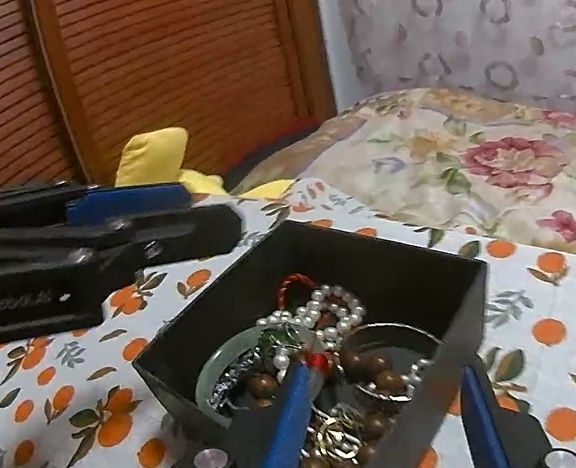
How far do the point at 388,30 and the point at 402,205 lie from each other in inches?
58.11

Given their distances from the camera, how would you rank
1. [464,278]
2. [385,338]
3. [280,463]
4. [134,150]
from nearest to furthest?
[280,463] < [464,278] < [385,338] < [134,150]

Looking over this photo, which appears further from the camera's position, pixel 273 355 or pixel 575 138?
pixel 575 138

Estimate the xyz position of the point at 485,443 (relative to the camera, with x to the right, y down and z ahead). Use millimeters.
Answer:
(39, 43, 78)

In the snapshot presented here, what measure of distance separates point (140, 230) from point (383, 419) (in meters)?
0.130

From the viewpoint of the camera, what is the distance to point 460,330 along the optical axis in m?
0.176

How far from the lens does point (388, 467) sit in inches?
5.58

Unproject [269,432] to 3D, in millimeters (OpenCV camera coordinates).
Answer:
(-5, 40, 85)

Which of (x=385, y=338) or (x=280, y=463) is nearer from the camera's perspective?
(x=280, y=463)

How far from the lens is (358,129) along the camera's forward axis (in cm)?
118.3

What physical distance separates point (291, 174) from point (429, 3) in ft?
4.460

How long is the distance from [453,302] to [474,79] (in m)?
1.972

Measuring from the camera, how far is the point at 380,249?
231 millimetres

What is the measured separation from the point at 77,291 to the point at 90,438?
192mm

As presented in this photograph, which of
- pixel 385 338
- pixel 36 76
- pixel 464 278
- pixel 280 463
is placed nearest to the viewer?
pixel 280 463

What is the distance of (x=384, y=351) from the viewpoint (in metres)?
0.236

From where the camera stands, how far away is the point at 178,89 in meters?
1.001

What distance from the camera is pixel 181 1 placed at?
3.106 feet

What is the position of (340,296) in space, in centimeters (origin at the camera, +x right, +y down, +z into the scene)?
(3.2, 3.8, 26.6)

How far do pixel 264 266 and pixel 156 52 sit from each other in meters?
0.847

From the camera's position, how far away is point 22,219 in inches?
6.57

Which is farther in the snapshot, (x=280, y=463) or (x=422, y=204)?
(x=422, y=204)

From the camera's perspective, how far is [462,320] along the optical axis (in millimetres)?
175
